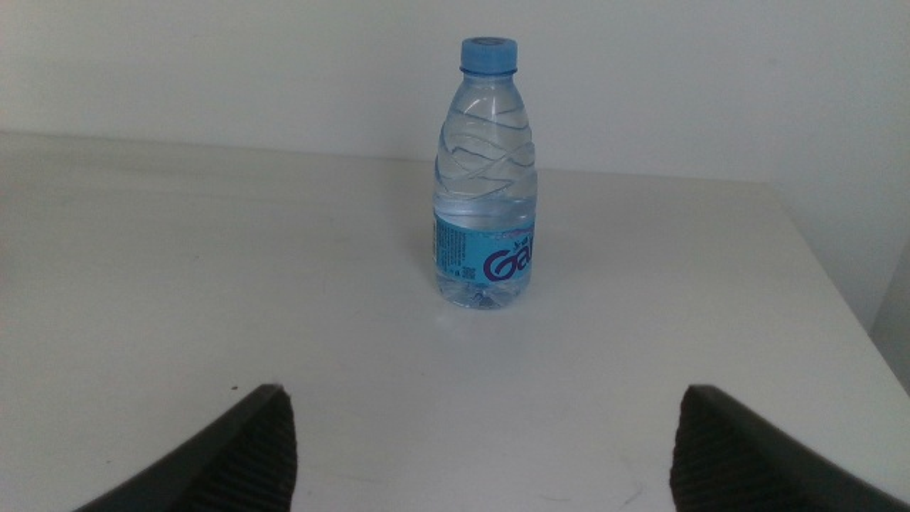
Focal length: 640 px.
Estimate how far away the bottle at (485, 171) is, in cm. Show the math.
True size ≈ 16.7 cm
Opposite edges: (485, 37), (485, 307)
Apparent size = 307 − 37 = 270 px
Depth = focal length × true size / apparent size = 640 × 16.7 / 270 = 39.6 cm
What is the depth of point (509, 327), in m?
0.410
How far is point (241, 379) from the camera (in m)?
0.363
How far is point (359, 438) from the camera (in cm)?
32.7
